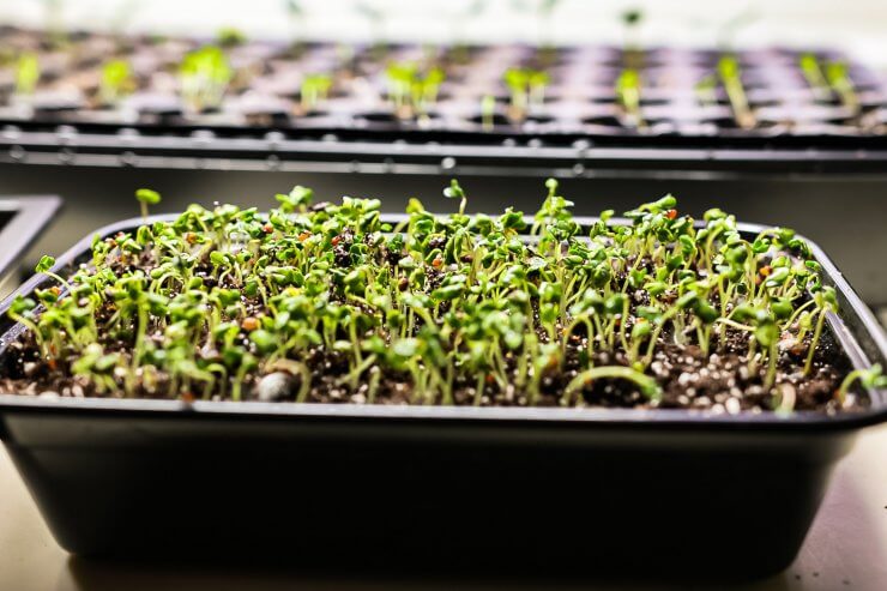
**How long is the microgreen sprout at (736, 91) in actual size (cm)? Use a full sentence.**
The longest visible dimension of the microgreen sprout at (736, 91) is 3cm.

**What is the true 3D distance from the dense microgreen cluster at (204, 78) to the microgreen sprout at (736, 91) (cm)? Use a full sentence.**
The microgreen sprout at (736, 91) lies at a distance from the dense microgreen cluster at (204, 78) of about 23cm.

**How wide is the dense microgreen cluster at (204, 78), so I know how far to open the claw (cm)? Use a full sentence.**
Edge to edge, the dense microgreen cluster at (204, 78) spans 2cm.

